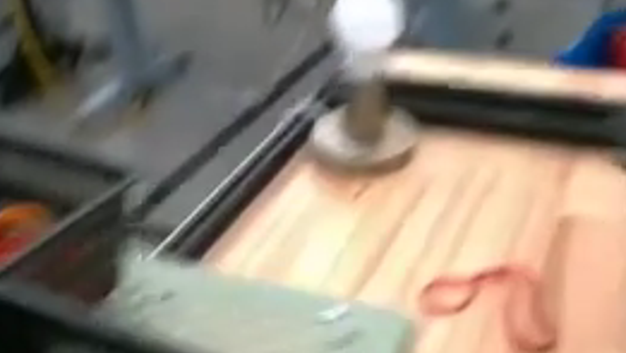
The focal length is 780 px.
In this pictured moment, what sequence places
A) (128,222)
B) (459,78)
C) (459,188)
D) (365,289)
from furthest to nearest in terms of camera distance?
1. (459,78)
2. (459,188)
3. (365,289)
4. (128,222)

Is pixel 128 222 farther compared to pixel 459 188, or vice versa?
pixel 459 188

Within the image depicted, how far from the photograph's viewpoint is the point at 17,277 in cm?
25.1

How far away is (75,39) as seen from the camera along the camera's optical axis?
3.194 metres

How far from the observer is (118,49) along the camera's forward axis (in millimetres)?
2965

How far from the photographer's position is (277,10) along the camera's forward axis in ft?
11.213

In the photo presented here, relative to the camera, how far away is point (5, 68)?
2873 mm

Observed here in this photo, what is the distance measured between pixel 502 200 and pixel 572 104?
6.61 inches

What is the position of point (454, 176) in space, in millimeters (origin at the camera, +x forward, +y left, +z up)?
(694, -124, -2)

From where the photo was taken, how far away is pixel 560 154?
2.351 feet

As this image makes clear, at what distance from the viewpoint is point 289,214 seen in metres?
0.653

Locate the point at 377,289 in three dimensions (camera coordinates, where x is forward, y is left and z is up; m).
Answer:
(0.560, -0.047, -0.082)

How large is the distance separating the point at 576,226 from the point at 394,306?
0.175 m

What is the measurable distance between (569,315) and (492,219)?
12.8 cm

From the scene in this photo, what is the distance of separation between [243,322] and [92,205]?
7.3 centimetres

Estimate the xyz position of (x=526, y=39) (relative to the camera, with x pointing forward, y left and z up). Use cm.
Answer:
(287.7, -76.3, 48.0)

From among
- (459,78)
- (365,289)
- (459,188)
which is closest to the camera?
(365,289)

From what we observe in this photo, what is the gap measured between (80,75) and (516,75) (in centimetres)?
255.5

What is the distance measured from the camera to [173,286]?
32.4 centimetres

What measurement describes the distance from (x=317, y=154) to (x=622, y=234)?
0.273m

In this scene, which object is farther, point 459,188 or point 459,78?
point 459,78

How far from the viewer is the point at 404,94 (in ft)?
2.652
